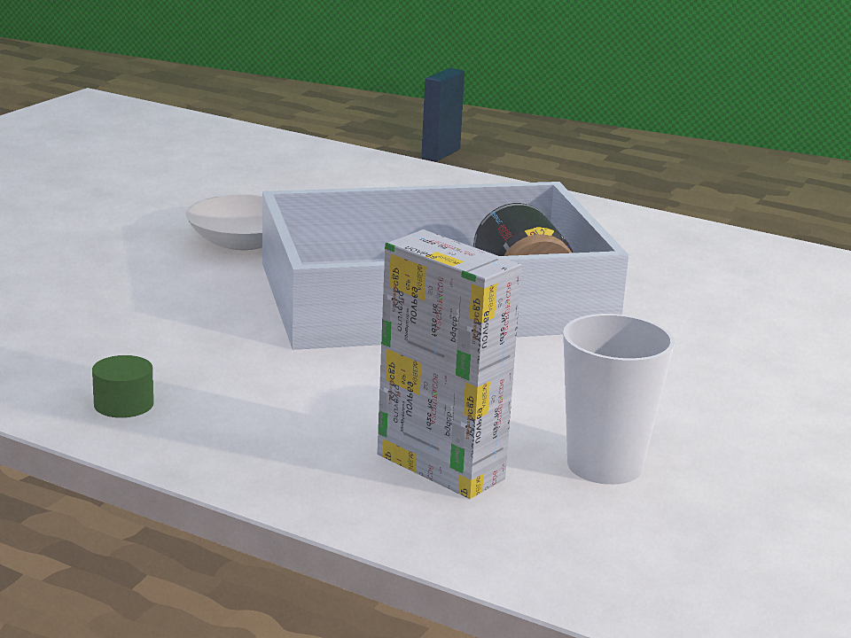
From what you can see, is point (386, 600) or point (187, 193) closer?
point (386, 600)

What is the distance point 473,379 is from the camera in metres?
1.034

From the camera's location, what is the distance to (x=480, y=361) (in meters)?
1.026

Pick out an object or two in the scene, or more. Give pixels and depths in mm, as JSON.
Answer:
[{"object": "cap", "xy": [122, 386], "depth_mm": 1148}, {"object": "bowl", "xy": [229, 220], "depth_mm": 1544}]

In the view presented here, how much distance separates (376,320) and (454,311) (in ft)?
0.893

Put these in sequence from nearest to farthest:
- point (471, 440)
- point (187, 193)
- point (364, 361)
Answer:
point (471, 440)
point (364, 361)
point (187, 193)

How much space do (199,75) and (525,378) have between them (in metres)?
3.636

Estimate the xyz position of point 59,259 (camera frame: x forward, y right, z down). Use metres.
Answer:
(1.449, -0.356, -0.058)

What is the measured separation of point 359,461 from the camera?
111.4 cm

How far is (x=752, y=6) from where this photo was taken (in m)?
4.138

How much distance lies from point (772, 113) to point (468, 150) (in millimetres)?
880

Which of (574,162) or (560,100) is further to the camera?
(560,100)

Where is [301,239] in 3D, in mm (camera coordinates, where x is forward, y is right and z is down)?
(1452, -121, -77)

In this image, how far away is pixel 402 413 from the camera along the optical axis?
1.092 metres

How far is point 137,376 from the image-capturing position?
115.5 cm

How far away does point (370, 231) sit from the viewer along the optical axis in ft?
4.807

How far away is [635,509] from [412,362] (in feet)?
0.627

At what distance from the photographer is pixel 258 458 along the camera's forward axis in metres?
1.111
